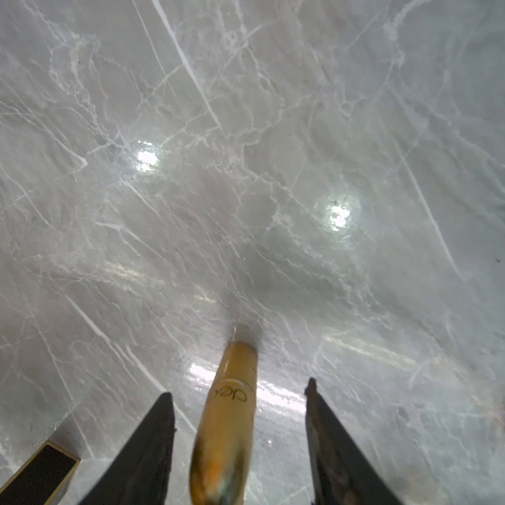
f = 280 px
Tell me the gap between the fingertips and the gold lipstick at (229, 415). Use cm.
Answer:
The gold lipstick at (229, 415) is 0.5 centimeters away.
